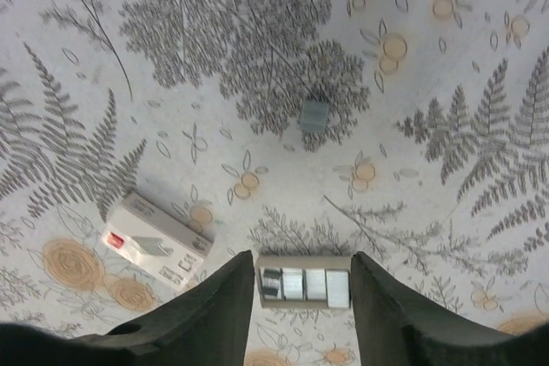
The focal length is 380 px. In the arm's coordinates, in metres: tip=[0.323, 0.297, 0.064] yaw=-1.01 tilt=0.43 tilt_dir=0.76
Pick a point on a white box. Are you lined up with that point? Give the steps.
White box: at (144, 235)
Going straight down, the gripper lands at: (312, 198)
Error right in the picture ≈ -0.091 m
Error up in the picture ≈ -0.017 m
Picture right, in the arm's axes = (cos(yaw), sin(yaw)) = (cos(-1.01), sin(-1.01)) = (0.532, -0.847)
Picture up, in the arm's axes = (-sin(yaw), cos(yaw)) = (0.847, 0.532)
Move = error right × picture right + error up × picture up = -0.091 × (0.532, -0.847) + (-0.017) × (0.847, 0.532) = (-0.063, 0.068) m
Target = tip + move = (0.323, 0.297) + (-0.063, 0.068) = (0.260, 0.365) m
Length of the move = √((-0.063)² + 0.068²) = 0.093 m
Lined up (within 0.02 m)? 0.093 ≥ 0.02, so no
